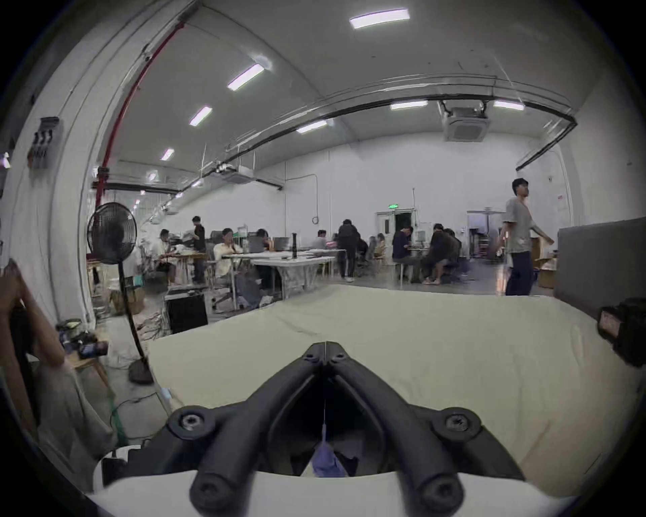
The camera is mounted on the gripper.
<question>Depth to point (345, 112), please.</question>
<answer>About 325.8 cm</answer>
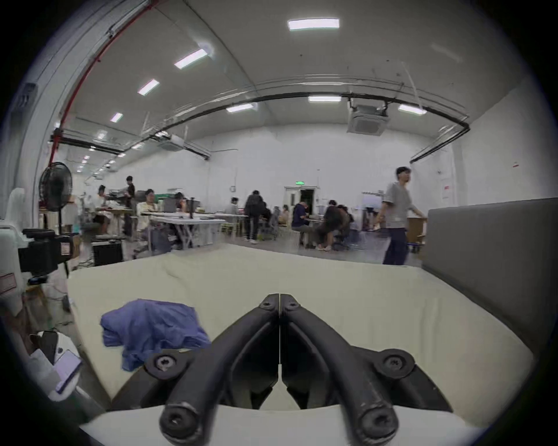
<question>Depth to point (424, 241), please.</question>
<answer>About 325.1 cm</answer>
